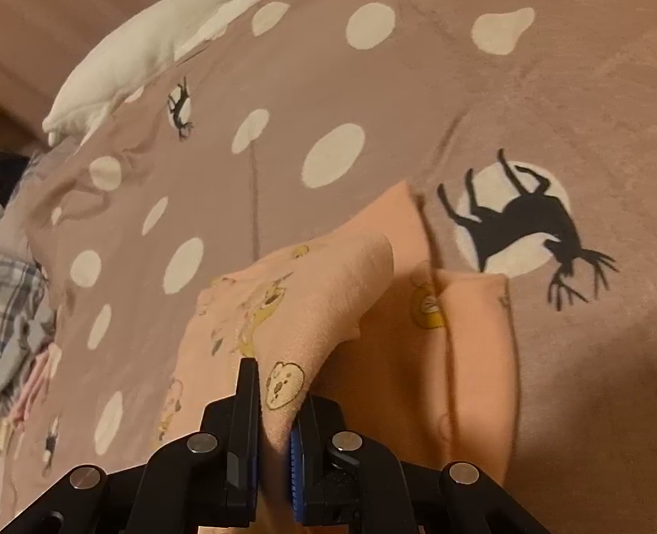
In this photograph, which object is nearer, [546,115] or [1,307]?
[546,115]

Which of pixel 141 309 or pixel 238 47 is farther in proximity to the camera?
pixel 238 47

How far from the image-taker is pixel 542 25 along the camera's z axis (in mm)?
224

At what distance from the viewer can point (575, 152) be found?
6.72 inches

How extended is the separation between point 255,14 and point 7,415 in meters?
0.833

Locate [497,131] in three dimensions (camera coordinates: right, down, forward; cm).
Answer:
(10.8, -8.3, 21.2)

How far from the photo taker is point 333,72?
1.273ft

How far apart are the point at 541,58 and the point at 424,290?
0.648 ft

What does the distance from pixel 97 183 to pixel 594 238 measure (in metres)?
0.712

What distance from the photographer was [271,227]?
12.48 inches

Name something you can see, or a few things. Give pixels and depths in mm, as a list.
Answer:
- black deer silhouette (523, 224): 175 mm
- plush goose (177, 26): 605 mm
- peach cartoon-print garment (313, 305): 111 mm

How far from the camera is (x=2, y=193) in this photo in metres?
1.050

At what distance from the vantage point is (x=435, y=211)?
216mm

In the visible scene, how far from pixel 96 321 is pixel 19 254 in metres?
0.674

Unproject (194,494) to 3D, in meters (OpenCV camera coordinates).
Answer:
(-0.025, 0.046, 0.064)

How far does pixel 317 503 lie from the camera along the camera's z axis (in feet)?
0.213

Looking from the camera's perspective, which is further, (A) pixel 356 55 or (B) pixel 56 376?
(B) pixel 56 376

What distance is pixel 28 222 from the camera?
650 millimetres
